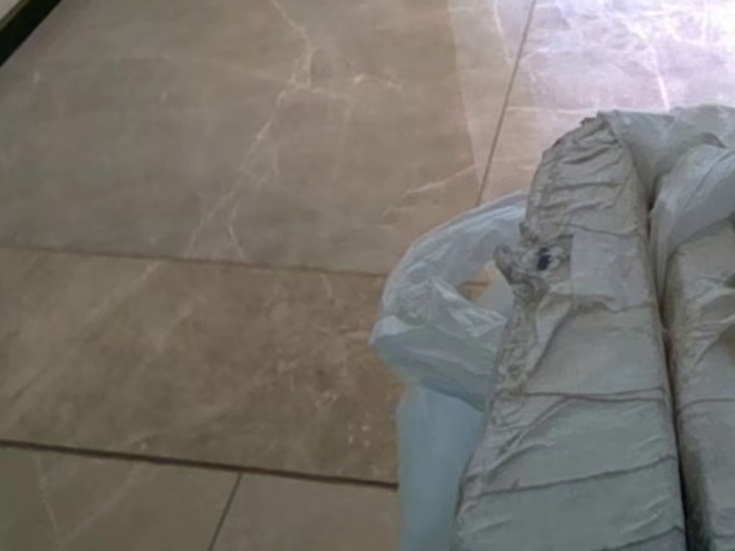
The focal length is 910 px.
- what depth is the surface at 215,46 at
Report lengths in centimetres. Tell me briefly.
- The camera depth at the surface at 215,46 is 143.0 cm.
- In this image, is the surface at 327,333 over 60 cm away from the camera?
- Yes.
- Which one is more distant from the lens: the surface at 67,342 or the surface at 608,40? Use a full sentence.
- Of the surface at 67,342 and the surface at 608,40, the more distant from the viewpoint is the surface at 608,40.
